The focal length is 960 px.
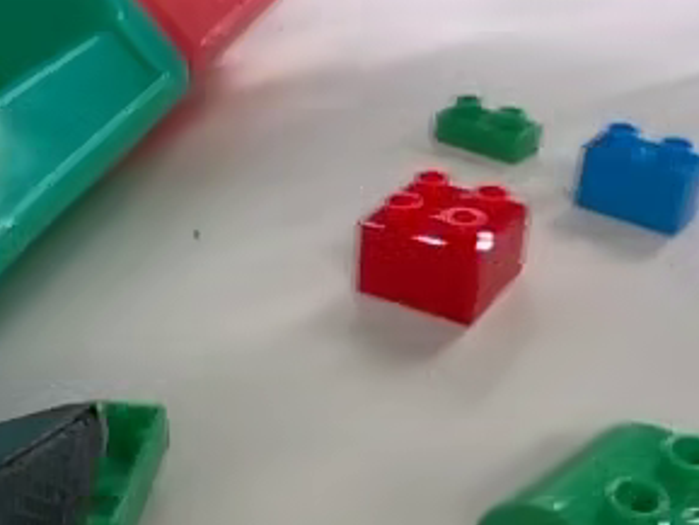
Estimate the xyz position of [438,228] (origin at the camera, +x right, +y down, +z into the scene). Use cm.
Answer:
(2.1, -0.8, 22.6)

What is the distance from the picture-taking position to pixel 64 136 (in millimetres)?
231

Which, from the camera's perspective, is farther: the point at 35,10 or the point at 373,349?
the point at 35,10

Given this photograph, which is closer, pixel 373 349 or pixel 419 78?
pixel 373 349

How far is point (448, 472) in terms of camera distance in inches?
7.08

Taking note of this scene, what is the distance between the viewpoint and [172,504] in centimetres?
17.0

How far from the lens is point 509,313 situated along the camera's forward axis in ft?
0.762

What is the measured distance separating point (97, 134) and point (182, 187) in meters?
0.052

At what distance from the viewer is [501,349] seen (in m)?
0.218

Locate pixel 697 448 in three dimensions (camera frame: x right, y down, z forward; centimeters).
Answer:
(5.7, 3.1, 15.4)

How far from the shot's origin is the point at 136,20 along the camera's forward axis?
0.279 meters

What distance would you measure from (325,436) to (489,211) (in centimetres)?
7.5

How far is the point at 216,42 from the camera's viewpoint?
31.9 centimetres

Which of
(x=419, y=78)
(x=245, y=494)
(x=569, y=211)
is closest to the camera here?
(x=245, y=494)

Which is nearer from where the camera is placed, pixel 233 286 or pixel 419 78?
pixel 233 286

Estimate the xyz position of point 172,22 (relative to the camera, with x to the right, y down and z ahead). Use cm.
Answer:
(-5.2, -7.0, 29.1)

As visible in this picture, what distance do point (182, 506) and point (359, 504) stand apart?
0.105ft

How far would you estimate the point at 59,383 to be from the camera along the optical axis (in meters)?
0.203

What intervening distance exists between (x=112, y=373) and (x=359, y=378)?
0.176 ft

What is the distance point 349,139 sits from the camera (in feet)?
1.064

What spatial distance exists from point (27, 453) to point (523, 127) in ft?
0.830

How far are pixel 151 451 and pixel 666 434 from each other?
0.091 meters

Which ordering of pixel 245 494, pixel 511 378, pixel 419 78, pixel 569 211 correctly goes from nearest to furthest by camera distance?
pixel 245 494 < pixel 511 378 < pixel 569 211 < pixel 419 78
